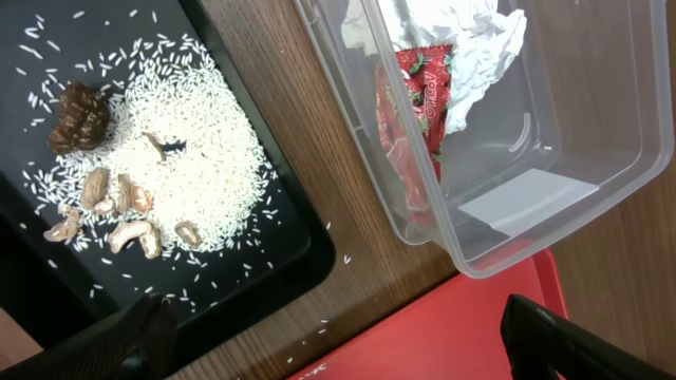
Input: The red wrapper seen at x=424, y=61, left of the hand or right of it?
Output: right
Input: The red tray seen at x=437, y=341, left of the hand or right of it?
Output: right
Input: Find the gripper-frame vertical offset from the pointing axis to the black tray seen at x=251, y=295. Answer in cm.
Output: down 12.3 centimetres
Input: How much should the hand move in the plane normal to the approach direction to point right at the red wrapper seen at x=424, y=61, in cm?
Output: right 6.3 centimetres; up 4.7 centimetres
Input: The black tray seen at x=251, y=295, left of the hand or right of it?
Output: left
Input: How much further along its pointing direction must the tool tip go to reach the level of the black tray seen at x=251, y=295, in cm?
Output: 13.9 centimetres
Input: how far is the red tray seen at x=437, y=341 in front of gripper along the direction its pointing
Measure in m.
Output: 0.173 metres
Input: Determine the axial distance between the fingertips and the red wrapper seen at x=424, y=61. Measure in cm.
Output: 19.9 centimetres
